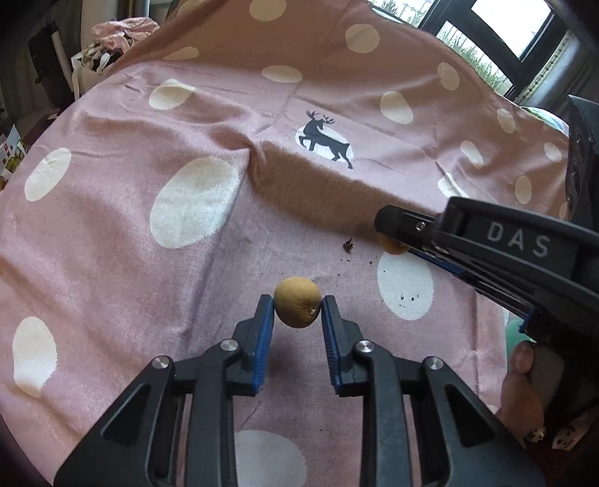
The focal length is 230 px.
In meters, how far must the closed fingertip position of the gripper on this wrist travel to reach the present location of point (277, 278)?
0.028

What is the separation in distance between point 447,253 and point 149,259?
155mm

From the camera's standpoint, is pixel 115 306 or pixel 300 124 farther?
pixel 300 124

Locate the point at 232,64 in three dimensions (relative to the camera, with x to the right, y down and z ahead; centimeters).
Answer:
(-11.0, -29.3, 27.6)

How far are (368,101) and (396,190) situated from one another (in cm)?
19.8

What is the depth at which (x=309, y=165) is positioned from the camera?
16.6 cm

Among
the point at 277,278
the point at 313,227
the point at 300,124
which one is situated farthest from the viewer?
the point at 300,124

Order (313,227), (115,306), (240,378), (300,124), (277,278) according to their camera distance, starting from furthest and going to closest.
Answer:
(300,124)
(313,227)
(277,278)
(115,306)
(240,378)

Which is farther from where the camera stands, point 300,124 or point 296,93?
point 296,93

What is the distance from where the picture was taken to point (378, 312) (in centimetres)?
16.1

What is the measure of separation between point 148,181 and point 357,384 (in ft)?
0.595

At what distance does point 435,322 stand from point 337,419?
0.390 feet

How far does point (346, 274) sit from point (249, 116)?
16.2cm

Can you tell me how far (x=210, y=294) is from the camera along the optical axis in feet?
0.383

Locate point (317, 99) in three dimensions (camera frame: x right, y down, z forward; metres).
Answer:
(0.024, -0.206, 0.276)

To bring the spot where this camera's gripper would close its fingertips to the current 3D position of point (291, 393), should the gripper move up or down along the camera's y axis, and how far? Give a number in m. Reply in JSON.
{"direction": "down", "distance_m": 0.055}

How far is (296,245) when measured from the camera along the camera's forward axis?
0.167 metres

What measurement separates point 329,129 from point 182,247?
21.7cm

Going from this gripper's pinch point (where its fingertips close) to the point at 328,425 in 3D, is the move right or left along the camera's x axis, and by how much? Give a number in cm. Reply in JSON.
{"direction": "right", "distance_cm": 1.8}

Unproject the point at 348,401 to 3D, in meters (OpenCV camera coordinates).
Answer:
(0.032, 0.103, 0.123)

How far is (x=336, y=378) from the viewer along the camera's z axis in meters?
0.068

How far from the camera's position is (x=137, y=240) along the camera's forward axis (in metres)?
0.118

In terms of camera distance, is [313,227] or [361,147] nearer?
[313,227]

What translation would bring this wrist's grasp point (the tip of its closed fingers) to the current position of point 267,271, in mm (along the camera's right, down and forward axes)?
(-21, -17, 21)

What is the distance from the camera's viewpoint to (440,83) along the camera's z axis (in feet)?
1.001

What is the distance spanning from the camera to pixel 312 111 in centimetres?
25.7

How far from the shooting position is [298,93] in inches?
10.76
